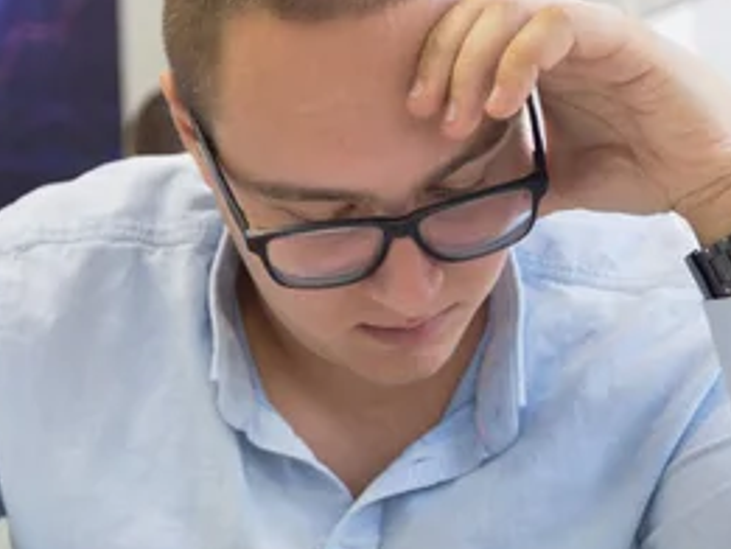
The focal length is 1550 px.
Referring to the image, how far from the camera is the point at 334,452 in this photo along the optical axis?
3.34 ft

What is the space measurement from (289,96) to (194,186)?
270 mm

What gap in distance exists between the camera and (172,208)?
1094 millimetres

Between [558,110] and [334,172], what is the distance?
0.60ft

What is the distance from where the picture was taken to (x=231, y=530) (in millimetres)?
996

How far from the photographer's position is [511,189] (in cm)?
91

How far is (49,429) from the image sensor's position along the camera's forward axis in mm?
1016

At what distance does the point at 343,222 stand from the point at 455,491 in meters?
0.22

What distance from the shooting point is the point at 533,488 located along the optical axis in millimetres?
1003

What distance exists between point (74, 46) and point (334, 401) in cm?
385

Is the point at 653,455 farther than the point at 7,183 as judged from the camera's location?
No

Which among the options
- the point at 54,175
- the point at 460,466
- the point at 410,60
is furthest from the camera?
the point at 54,175

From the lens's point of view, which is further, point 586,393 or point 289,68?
point 586,393

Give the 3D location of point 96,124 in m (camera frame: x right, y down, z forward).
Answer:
(-0.82, -0.46, 4.72)

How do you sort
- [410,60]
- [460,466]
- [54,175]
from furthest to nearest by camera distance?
[54,175], [460,466], [410,60]

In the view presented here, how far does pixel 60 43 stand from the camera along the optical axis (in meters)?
4.70

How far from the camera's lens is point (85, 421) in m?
1.02

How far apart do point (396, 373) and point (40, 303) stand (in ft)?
0.87

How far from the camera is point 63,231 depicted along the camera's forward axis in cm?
108

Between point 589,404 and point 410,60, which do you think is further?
point 589,404

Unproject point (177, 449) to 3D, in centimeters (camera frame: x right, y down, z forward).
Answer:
(-12, 12, 101)

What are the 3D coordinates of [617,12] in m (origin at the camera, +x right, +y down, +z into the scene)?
(0.14, -0.15, 0.90)

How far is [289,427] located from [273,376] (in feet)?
0.17
